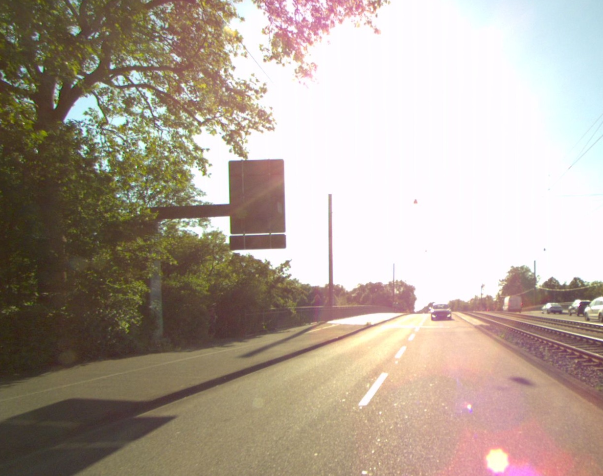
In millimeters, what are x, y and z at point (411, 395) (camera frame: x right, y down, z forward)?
(1922, 2775, 7473)

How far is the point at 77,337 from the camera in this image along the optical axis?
12.9 meters

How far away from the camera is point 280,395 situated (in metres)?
8.62

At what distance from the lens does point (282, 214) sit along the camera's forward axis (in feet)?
53.0

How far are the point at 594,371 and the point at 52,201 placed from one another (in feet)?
41.9

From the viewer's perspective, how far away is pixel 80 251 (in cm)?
1224

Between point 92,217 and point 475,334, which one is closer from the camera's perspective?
point 92,217

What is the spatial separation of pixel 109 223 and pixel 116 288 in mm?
1742

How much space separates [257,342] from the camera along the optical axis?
19058mm

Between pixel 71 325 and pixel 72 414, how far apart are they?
5179mm

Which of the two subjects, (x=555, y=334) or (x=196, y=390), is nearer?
(x=196, y=390)

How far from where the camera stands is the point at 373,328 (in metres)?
27.9

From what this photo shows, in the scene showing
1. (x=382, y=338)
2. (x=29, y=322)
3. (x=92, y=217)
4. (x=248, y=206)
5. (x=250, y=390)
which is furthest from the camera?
(x=382, y=338)

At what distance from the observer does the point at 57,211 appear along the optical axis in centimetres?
1263

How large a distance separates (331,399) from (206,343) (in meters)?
11.7

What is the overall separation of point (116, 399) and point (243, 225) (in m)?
8.64

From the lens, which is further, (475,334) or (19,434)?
(475,334)

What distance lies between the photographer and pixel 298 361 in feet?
44.8

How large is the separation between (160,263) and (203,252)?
329 inches

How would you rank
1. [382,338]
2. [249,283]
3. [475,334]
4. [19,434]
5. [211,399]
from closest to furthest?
[19,434] → [211,399] → [475,334] → [382,338] → [249,283]

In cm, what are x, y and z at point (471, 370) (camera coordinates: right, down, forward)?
(386, 299, 936)

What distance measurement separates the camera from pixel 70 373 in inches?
457

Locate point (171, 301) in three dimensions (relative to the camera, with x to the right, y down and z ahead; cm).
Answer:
(-421, 232, 1739)
